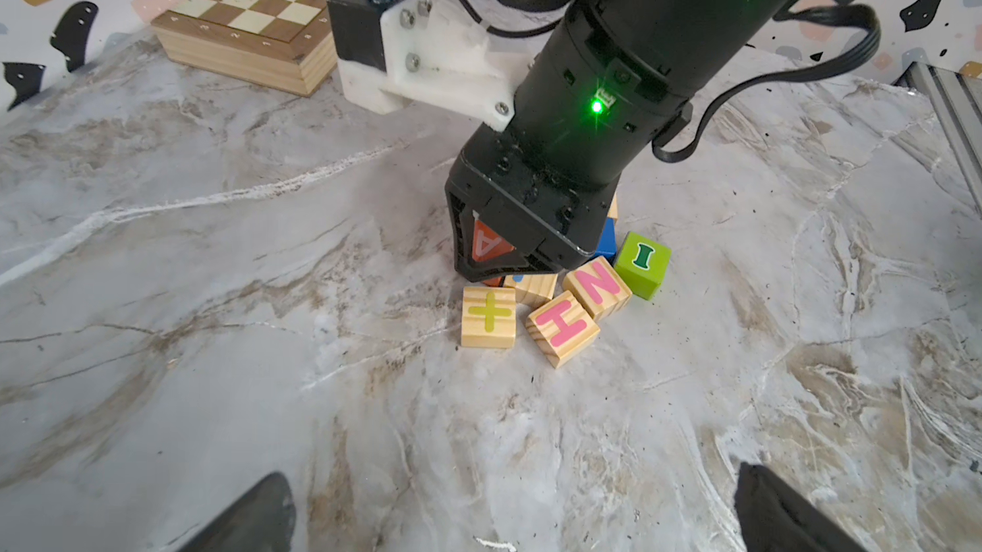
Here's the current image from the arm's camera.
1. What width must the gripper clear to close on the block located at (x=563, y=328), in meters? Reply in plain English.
The block located at (x=563, y=328) measures 0.034 meters across.
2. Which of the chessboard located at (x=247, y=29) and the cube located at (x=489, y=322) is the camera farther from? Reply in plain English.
In terms of distance to the camera, between the chessboard located at (x=247, y=29) and the cube located at (x=489, y=322) the larger belongs to the chessboard.
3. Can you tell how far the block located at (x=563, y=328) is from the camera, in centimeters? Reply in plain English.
Measured from the camera, the block located at (x=563, y=328) is 24.3 centimeters away.
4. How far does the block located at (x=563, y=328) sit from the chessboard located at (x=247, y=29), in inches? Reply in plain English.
The straight-line distance between the chessboard located at (x=247, y=29) and the block located at (x=563, y=328) is 12.4 inches.
